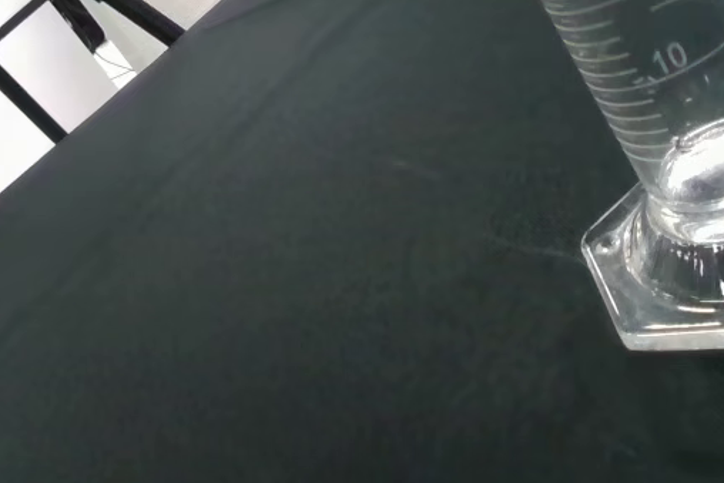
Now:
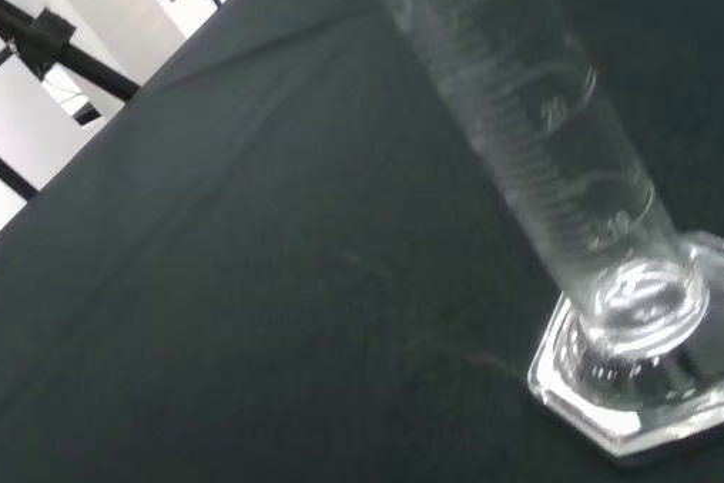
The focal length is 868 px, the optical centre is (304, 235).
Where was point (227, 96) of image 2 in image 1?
[273, 29]
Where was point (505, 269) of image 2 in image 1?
[573, 164]
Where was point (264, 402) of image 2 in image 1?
[292, 304]
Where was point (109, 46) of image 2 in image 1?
hidden
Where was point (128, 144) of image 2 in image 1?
[168, 79]
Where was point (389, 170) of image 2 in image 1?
[444, 80]
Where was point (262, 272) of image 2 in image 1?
[299, 184]
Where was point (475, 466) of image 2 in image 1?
[530, 358]
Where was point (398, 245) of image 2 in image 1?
[450, 149]
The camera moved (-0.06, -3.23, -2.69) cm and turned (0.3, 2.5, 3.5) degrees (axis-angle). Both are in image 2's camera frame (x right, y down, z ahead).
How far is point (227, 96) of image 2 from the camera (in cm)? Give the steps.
Match in image 1: (273, 29)
Lens distortion: small
Without the rotation = (273, 29) rotated by (-0.3, -2.5, -3.5) degrees = (223, 37)
Parallax in y = 37 - 96 = -59 px
Pixels from centre = 37 - 235 = -198 px
Depth = (focal length * move down - pixels from centre * move ahead) / parallax = (868 * (-3.23) - (-198) * (-2.69)) / (-59) = (-2803.64 - 532.62) / (-59) = -3336.26 / (-59) = 56.5 cm
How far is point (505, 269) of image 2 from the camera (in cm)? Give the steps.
Match in image 1: (573, 164)
Lens distortion: small
Without the rotation = (573, 164) rotated by (-0.3, -2.5, -3.5) degrees = (527, 154)
Parallax in y = 154 - 269 = -115 px
Pixels from centre = 154 - 235 = -81 px
Depth = (focal length * move down - pixels from centre * move ahead) / parallax = (868 * (-3.23) - (-81) * (-2.69)) / (-115) = (-2803.64 - 217.89) / (-115) = -3021.53 / (-115) = 26.3 cm
